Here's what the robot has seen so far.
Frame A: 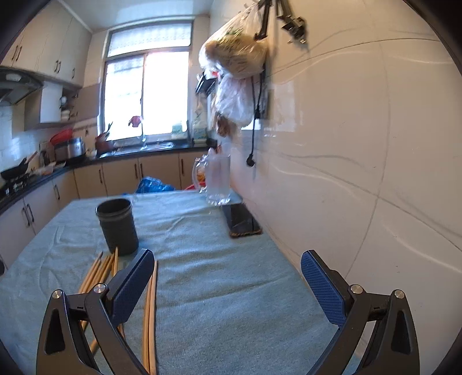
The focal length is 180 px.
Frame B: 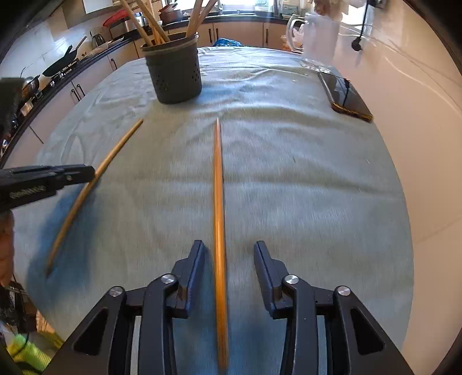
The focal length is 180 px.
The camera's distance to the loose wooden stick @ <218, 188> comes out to 151 mm.
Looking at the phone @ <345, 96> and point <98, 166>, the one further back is the phone @ <345, 96>.
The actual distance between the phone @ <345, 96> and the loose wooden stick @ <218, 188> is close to 285 mm.
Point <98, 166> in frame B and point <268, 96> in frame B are 256 mm apart.
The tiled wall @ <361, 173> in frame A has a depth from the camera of 262 mm.
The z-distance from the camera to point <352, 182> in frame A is 288 mm.
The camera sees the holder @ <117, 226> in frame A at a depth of 291 mm.
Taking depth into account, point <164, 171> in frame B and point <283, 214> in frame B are 117 mm apart.
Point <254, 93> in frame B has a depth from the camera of 229 mm.
